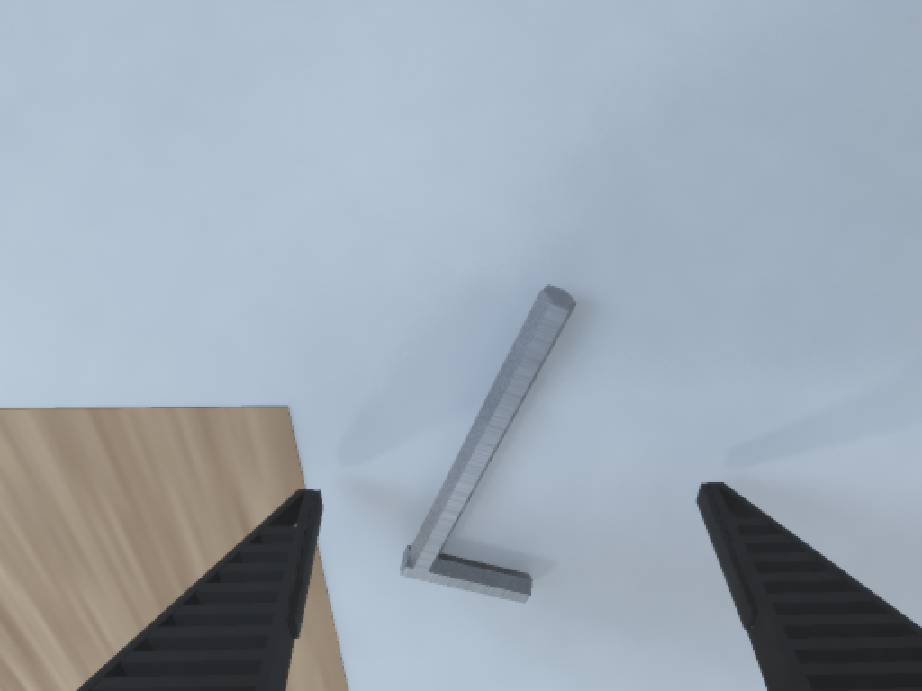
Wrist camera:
Which is closer to the gripper's fingertips, pixel (132, 62) or the hex key at (478, 456)?
Options: the hex key at (478, 456) | pixel (132, 62)
the hex key at (478, 456)
The gripper must shift which way to line up with pixel (98, 213), left or right?
Options: right | left
left
Forward distance along the approach axis, fingertips to pixel (490, 600)?
6 mm
